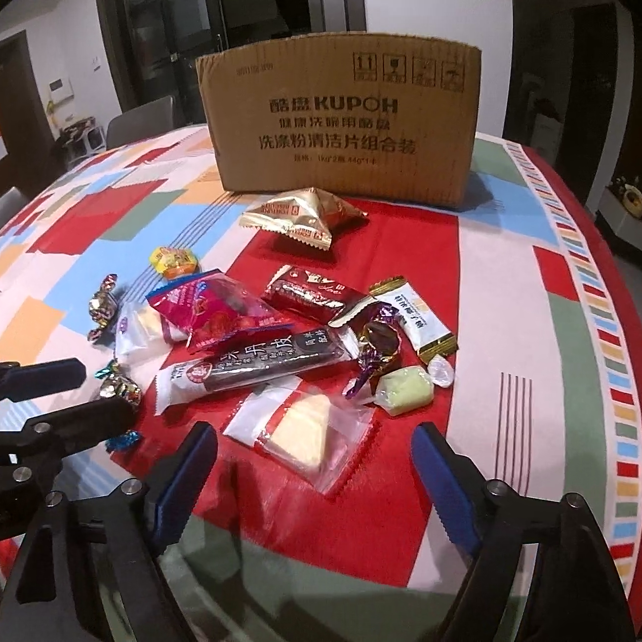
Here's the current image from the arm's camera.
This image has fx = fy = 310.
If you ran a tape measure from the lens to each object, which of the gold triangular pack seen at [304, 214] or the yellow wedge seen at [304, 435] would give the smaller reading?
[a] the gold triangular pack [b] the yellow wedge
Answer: [b] the yellow wedge
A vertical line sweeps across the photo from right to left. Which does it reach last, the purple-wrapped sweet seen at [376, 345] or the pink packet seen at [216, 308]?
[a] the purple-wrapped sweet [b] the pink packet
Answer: [b] the pink packet
